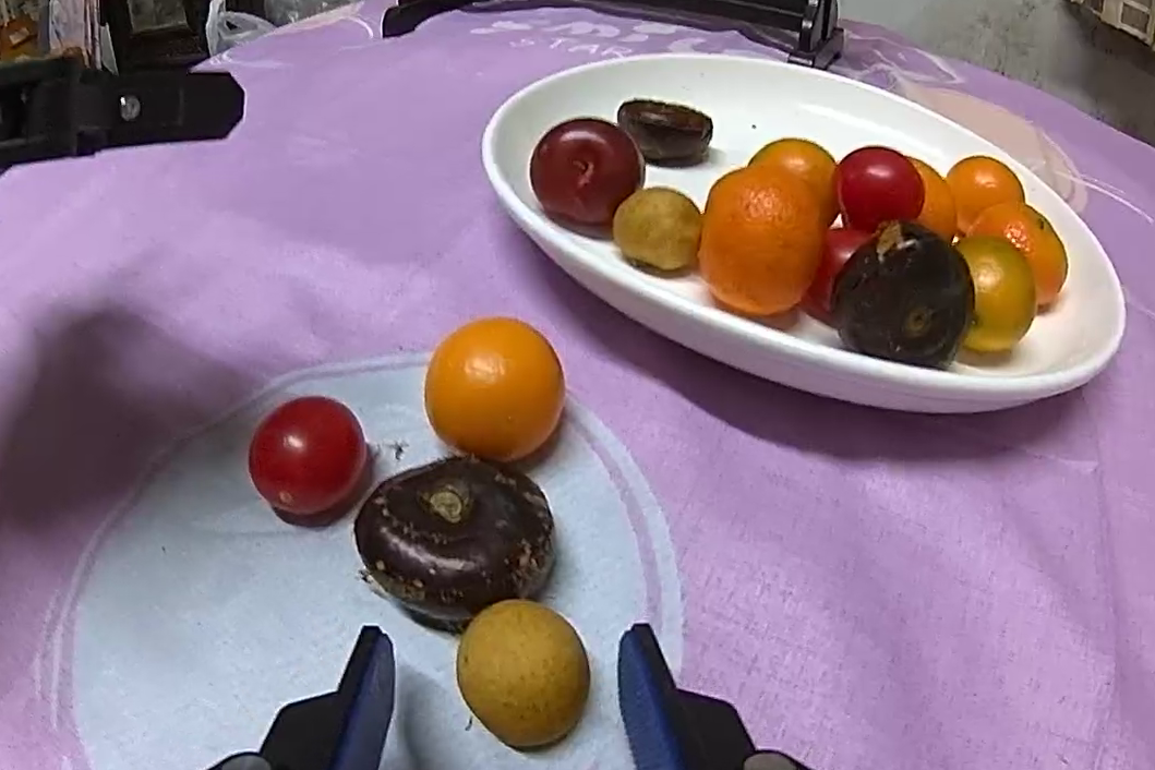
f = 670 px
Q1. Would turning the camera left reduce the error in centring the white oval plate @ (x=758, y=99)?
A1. No

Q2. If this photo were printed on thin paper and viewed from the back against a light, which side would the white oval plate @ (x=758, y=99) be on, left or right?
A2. Left

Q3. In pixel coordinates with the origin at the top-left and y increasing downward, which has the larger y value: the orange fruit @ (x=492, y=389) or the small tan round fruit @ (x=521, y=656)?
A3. The small tan round fruit

